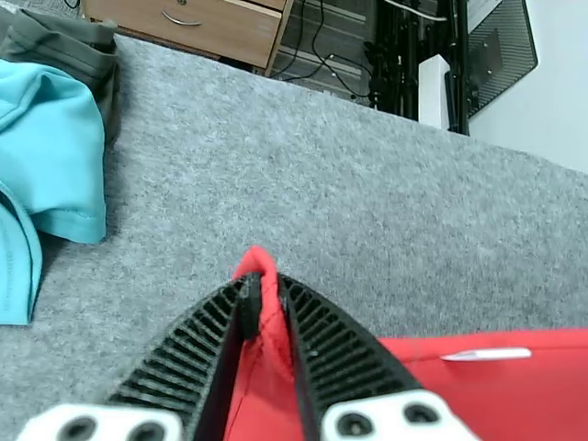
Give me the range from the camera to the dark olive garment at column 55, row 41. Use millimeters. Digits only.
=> 255
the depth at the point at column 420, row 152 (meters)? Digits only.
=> 0.331
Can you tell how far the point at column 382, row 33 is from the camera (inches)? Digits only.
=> 43.4
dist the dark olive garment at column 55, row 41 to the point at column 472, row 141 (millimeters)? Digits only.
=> 314
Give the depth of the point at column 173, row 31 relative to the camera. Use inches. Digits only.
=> 38.1
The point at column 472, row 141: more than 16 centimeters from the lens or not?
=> Yes.
